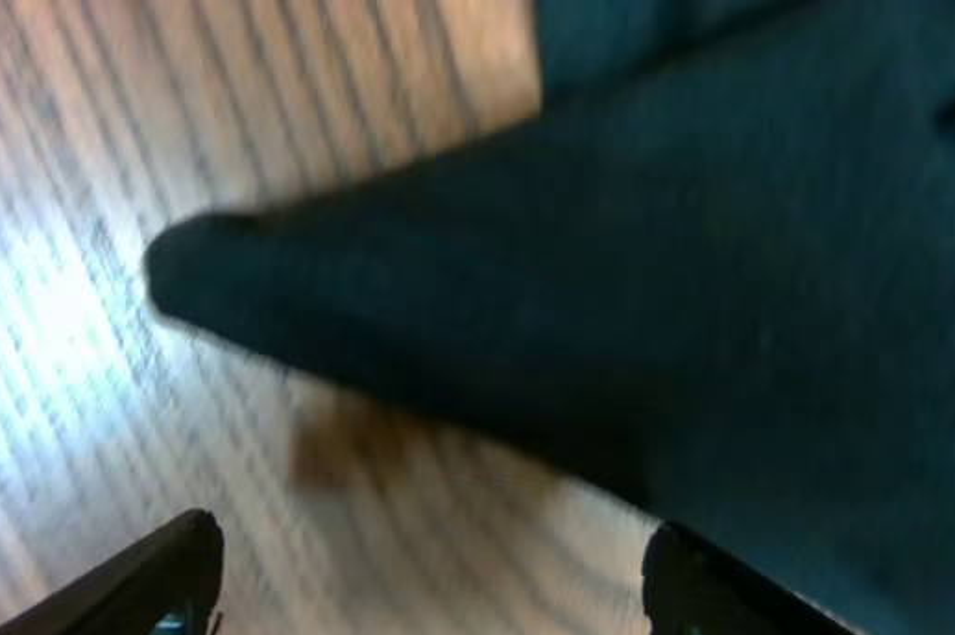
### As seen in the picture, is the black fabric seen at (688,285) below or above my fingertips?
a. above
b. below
a.

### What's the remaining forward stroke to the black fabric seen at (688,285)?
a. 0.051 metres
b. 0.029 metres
b.

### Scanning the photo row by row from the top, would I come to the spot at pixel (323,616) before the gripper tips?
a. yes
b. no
b.

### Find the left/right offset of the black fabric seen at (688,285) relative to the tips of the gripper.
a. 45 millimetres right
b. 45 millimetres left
a.

